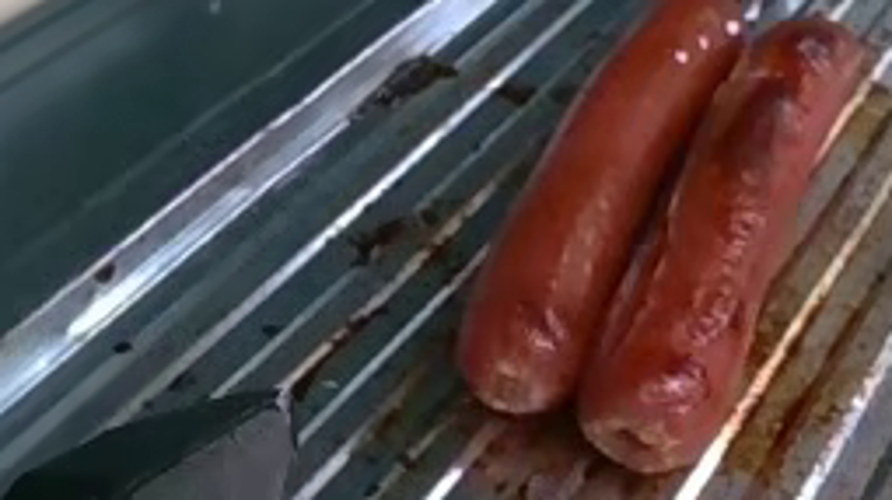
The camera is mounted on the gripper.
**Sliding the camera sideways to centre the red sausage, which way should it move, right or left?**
right

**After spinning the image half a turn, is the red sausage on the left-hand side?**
yes

